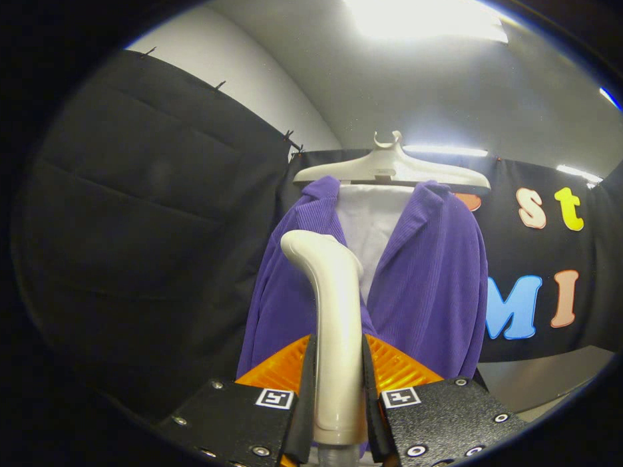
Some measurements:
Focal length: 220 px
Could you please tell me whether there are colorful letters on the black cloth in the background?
Yes, there are.
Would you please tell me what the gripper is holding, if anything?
A white handheld steamer
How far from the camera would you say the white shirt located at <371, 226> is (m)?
0.307
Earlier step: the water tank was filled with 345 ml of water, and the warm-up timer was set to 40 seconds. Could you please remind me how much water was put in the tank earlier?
345 ml
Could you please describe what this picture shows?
A robot gripper with orange and black fingers holds a white handheld device in front of clothes on a white hanger, with black cloth and colorful letters behind them.
